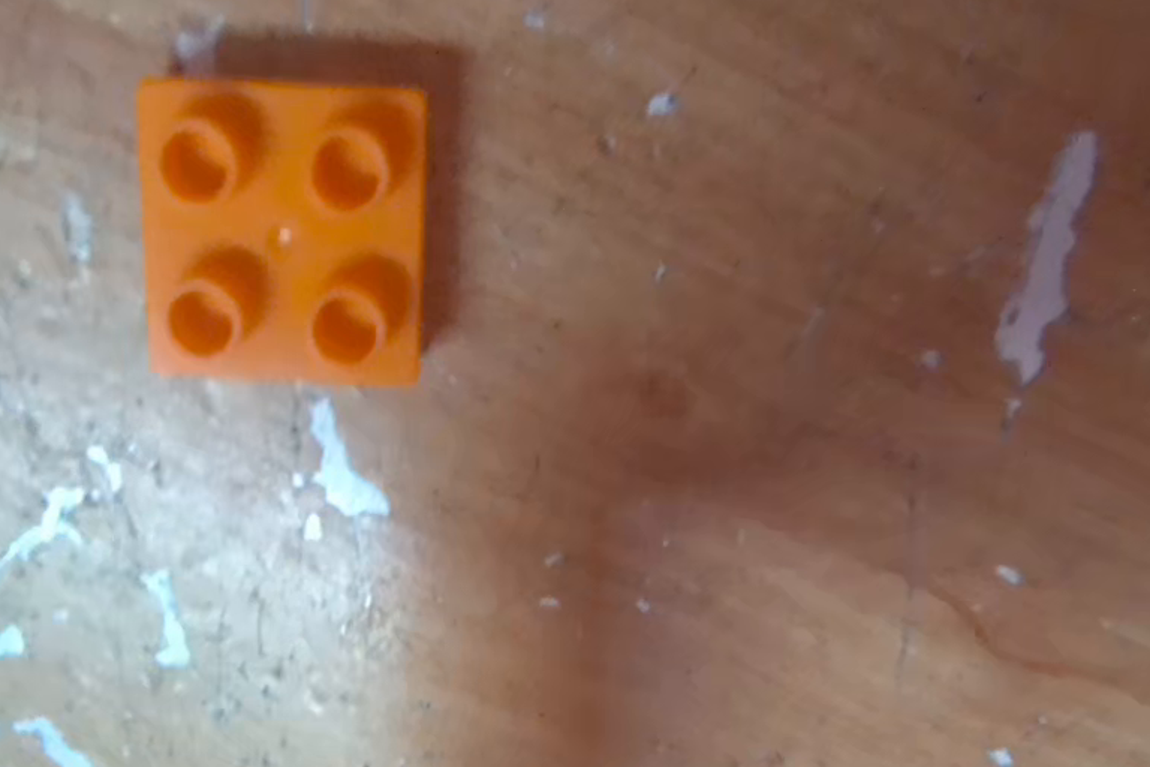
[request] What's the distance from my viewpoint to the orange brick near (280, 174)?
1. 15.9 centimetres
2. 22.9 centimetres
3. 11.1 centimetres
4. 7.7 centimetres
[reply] 3
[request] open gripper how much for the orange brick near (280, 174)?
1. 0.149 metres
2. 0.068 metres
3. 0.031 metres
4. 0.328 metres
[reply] 3
